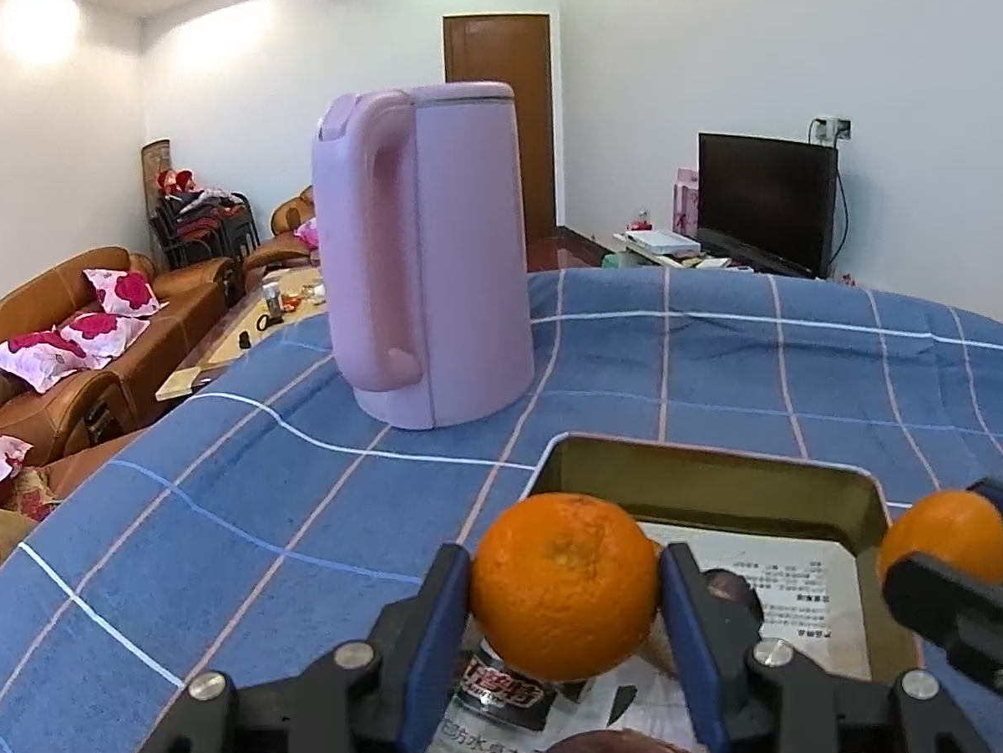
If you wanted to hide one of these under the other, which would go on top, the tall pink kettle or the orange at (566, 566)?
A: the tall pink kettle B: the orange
A
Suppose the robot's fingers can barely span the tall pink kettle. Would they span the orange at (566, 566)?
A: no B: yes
B
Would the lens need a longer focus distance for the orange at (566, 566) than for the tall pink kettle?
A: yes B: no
B
